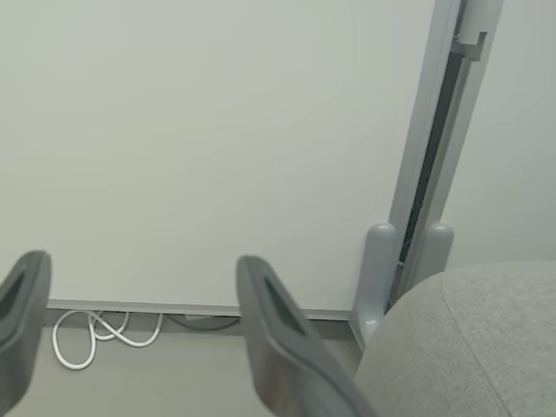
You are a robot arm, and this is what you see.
> Camera distance of the point at x=139, y=233 (cm)? A rough figure will do.
About 72 cm from the camera.
> What is the distance between the camera and the point at x=28, y=172 (cm)? A rough figure will do.
Somewhere near 65 cm.
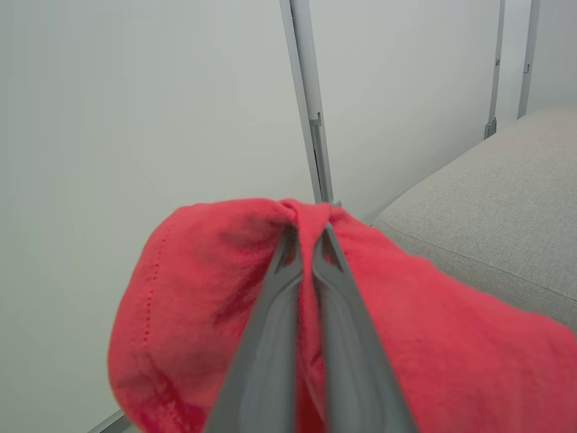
> Camera distance of the point at x=431, y=83 (cm)? A rough figure will do.
About 98 cm from the camera.
> What is the distance between the camera and the point at x=429, y=104 (cm)? A rough figure will do.
Somewhere near 100 cm.
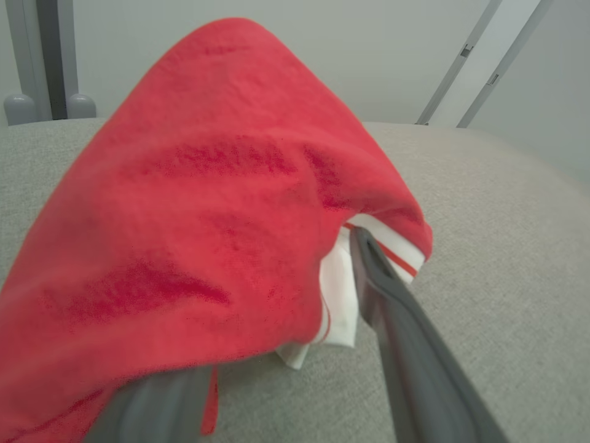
> Camera distance of the point at x=216, y=37 (cm)? A rough figure will do.
About 11 cm from the camera.
> What is the distance between the camera and the point at x=473, y=176 (cm)? A rough figure will do.
Somewhere near 35 cm.
